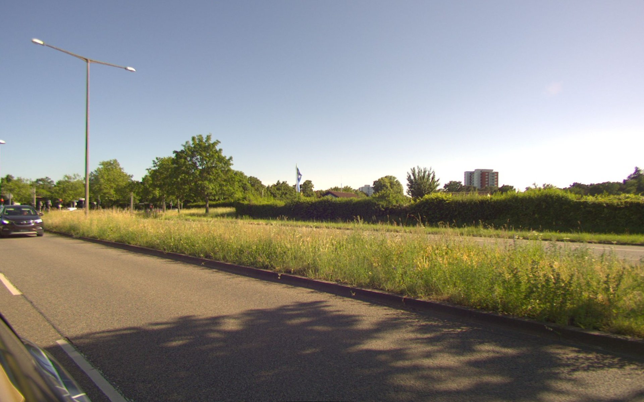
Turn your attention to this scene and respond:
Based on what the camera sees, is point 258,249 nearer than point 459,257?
No

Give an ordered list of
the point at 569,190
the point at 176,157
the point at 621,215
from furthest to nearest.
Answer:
the point at 176,157 > the point at 569,190 > the point at 621,215

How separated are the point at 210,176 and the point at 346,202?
26.7 metres

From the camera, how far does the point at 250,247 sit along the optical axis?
8660 millimetres

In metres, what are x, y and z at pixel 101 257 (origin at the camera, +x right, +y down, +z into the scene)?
(-6.66, 1.74, 10.34)

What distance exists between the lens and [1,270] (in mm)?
8195

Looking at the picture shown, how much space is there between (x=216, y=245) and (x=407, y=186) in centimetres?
2750

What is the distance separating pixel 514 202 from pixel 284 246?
865 inches

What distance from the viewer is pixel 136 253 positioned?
37.3ft

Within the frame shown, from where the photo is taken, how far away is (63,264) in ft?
30.2

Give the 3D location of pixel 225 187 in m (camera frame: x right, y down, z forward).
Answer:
(-14.62, -1.99, 53.67)

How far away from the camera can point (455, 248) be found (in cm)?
720

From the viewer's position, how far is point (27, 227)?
1783cm

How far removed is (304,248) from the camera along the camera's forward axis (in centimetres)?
784

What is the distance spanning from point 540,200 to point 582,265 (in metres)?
20.2

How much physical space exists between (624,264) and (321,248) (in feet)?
17.4

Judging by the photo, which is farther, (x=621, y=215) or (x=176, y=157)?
(x=176, y=157)

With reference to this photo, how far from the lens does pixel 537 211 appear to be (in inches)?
914

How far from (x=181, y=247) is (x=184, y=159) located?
138 ft

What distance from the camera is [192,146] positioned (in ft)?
172

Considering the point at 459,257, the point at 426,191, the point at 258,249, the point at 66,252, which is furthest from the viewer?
the point at 426,191

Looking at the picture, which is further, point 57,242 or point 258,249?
point 57,242

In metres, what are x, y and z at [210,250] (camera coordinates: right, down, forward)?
(-3.02, 1.39, 9.50)
